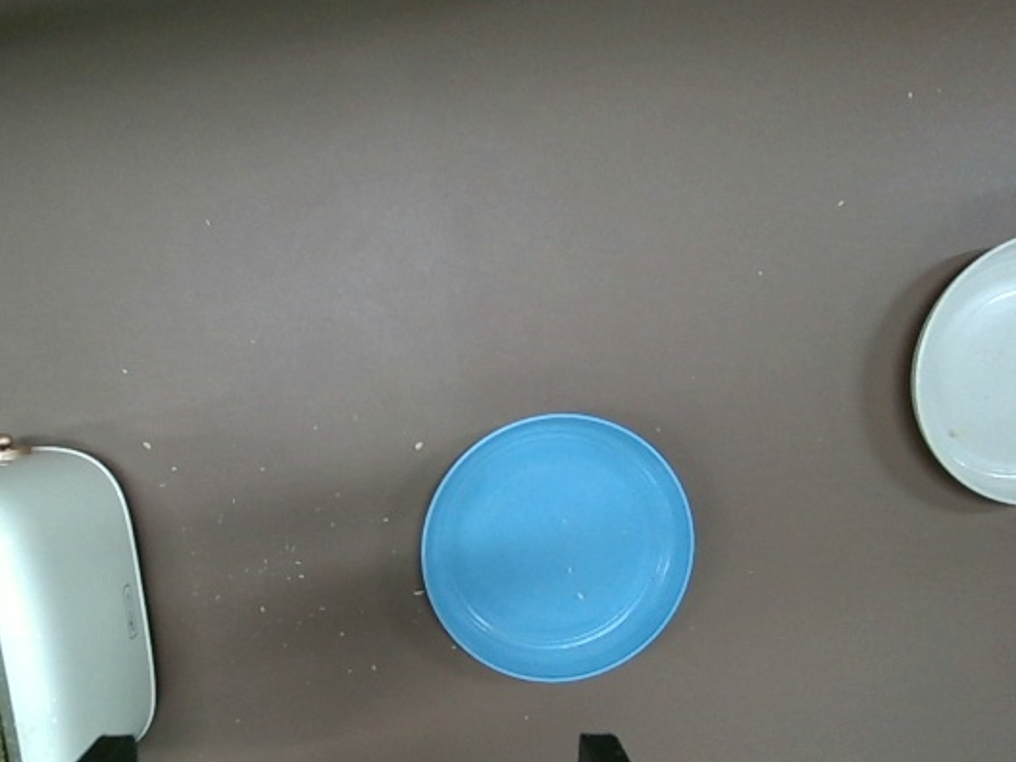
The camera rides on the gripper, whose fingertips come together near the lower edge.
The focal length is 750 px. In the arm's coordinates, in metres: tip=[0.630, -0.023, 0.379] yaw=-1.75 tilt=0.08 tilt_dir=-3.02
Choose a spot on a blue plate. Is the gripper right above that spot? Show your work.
Blue plate: pixel (558, 528)
Where the gripper would land: (382, 467)
Error right in the picture ~ 0.130 m
Error up in the picture ~ -0.048 m
Picture right, in the arm's axes = (cos(yaw), sin(yaw)) = (cos(-1.75), sin(-1.75)) = (-0.178, -0.984)
Picture up, in the arm's axes = (-sin(yaw), cos(yaw)) = (0.984, -0.178)
Move = error right * picture right + error up * picture up = 0.130 * (-0.178, -0.984) + (-0.048) * (0.984, -0.178) = (-0.070, -0.119) m
New position = tip + move = (0.630, -0.023) + (-0.070, -0.119) = (0.560, -0.142) m
Distance to move = sqrt((-0.070)**2 + (-0.119)**2) = 0.138 m
Lined up (within 0.02 m)? 0.138 >= 0.02, so no
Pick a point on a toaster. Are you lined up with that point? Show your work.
Toaster: pixel (14, 535)
Where the gripper would land: (382, 467)
Error right in the picture ~ -0.191 m
Error up in the picture ~ -0.006 m
Picture right, in the arm's axes = (cos(yaw), sin(yaw)) = (cos(-1.75), sin(-1.75)) = (-0.178, -0.984)
Picture up, in the arm's axes = (-sin(yaw), cos(yaw)) = (0.984, -0.178)
Move = error right * picture right + error up * picture up = -0.191 * (-0.178, -0.984) + (-0.006) * (0.984, -0.178) = (0.028, 0.189) m
New position = tip + move = (0.630, -0.023) + (0.028, 0.189) = (0.658, 0.166) m
Distance to move = sqrt(0.028**2 + 0.189**2) = 0.191 m
Lined up (within 0.02 m)? 0.191 >= 0.02, so no
